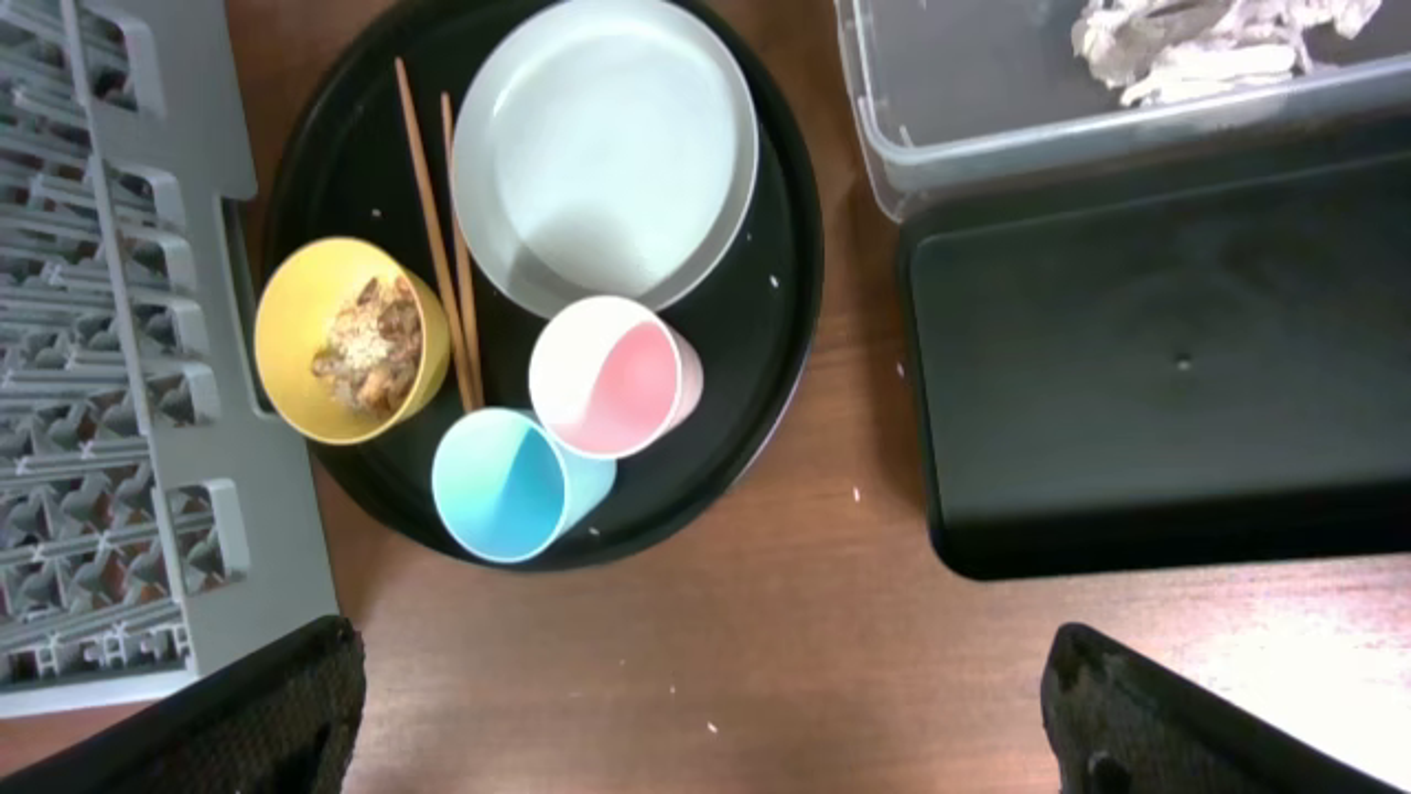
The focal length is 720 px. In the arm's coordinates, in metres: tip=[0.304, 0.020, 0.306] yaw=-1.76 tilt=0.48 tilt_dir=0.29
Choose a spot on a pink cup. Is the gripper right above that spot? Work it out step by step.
Pink cup: at (614, 365)
Spot straight below the gripper: (835, 456)
Gap right in the image ≈ -0.109 m
Gap up in the image ≈ 0.049 m
Image right, in the arm's axes = (cos(yaw), sin(yaw)) = (cos(-1.76), sin(-1.76)) = (-0.188, -0.982)
Image up, in the arm's axes = (-sin(yaw), cos(yaw)) = (0.982, -0.188)
Move = gap right × image right + gap up × image up = -0.109 × (-0.188, -0.982) + 0.049 × (0.982, -0.188) = (0.069, 0.098) m
New position = tip + move = (0.304, 0.020) + (0.069, 0.098) = (0.373, 0.118) m
Distance to move = √(0.069² + 0.098²) = 0.120 m
Lined up (within 0.02 m)? 0.120 ≥ 0.02, so no
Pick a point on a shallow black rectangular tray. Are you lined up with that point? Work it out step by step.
Shallow black rectangular tray: at (1158, 312)
Spot straight below the gripper: (835, 456)
Gap right in the image ≈ 0.160 m
Gap up in the image ≈ 0.077 m
Image right, in the arm's axes = (cos(yaw), sin(yaw)) = (cos(-1.76), sin(-1.76)) = (-0.188, -0.982)
Image up, in the arm's axes = (-sin(yaw), cos(yaw)) = (0.982, -0.188)
Move = gap right × image right + gap up × image up = 0.160 × (-0.188, -0.982) + 0.077 × (0.982, -0.188) = (0.046, -0.172) m
New position = tip + move = (0.304, 0.020) + (0.046, -0.172) = (0.350, -0.152) m
Distance to move = √(0.046² + (-0.172)²) = 0.178 m
Lined up (within 0.02 m)? 0.178 ≥ 0.02, so no
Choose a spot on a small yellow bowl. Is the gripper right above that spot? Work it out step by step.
Small yellow bowl: at (325, 272)
Spot straight below the gripper: (835, 456)
Gap right in the image ≈ -0.308 m
Gap up in the image ≈ 0.110 m
Image right, in the arm's axes = (cos(yaw), sin(yaw)) = (cos(-1.76), sin(-1.76)) = (-0.188, -0.982)
Image up, in the arm's axes = (-sin(yaw), cos(yaw)) = (0.982, -0.188)
Move = gap right × image right + gap up × image up = -0.308 × (-0.188, -0.982) + 0.110 × (0.982, -0.188) = (0.166, 0.282) m
New position = tip + move = (0.304, 0.020) + (0.166, 0.282) = (0.470, 0.302) m
Distance to move = √(0.166² + 0.282²) = 0.327 m
Lined up (within 0.02 m)? 0.327 ≥ 0.02, so no
